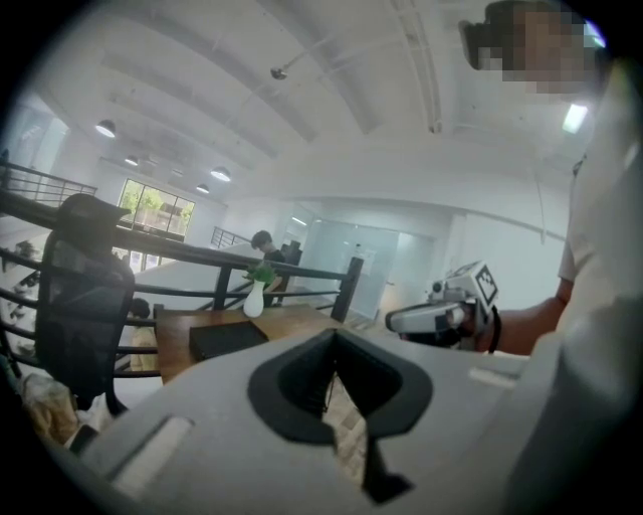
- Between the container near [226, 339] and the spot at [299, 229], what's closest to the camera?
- the container near [226, 339]
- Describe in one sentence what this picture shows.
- A fisheye view of a bright, white-walled indoor space with dark railings, an office chair, a wooden table holding a vase, and a person on the right with a handheld device, seen from behind a gripper.
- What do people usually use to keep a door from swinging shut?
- A doorstop
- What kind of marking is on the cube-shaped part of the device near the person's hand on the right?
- A black-and-white square marker pattern
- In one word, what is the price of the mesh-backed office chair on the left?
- Unknown
